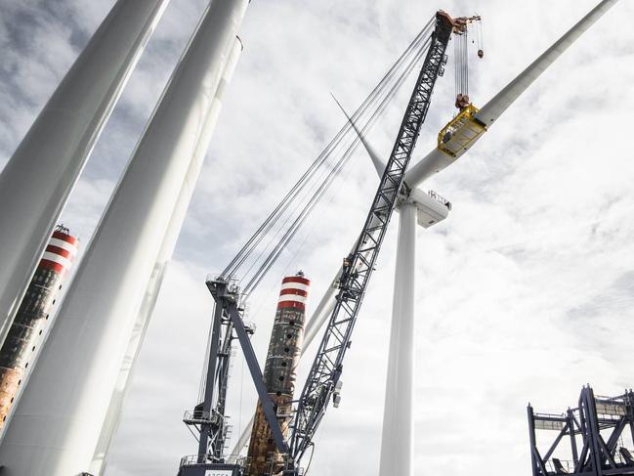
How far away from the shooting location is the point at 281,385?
35156mm

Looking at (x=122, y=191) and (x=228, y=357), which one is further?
(x=228, y=357)

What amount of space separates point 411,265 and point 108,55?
28.6 meters

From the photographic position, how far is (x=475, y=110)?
39.7 metres

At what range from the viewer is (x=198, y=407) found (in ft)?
112

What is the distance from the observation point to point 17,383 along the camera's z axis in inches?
1471

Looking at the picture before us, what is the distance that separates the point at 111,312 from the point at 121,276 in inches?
40.1

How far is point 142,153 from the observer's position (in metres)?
13.7

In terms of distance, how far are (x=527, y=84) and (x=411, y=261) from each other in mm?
16586

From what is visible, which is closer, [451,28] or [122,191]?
[122,191]

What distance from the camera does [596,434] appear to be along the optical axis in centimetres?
3431

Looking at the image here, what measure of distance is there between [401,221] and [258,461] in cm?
2385

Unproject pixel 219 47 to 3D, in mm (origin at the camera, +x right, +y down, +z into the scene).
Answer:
(-3579, -6978, 15984)

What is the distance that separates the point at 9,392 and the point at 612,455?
49.0 metres

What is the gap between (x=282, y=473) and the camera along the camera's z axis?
32500 millimetres

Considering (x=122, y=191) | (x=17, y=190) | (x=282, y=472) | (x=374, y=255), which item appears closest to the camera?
(x=17, y=190)

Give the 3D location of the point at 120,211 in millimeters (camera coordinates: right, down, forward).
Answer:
(-5773, -775, 12828)

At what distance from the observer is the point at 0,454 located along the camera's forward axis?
34.9 feet

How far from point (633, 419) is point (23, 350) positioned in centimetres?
5182

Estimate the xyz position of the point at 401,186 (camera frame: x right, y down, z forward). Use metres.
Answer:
(8.20, -5.00, 42.12)

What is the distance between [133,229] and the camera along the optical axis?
41.6 feet

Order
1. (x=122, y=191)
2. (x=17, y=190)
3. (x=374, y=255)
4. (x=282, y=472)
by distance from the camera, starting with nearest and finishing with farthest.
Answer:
(x=17, y=190)
(x=122, y=191)
(x=282, y=472)
(x=374, y=255)
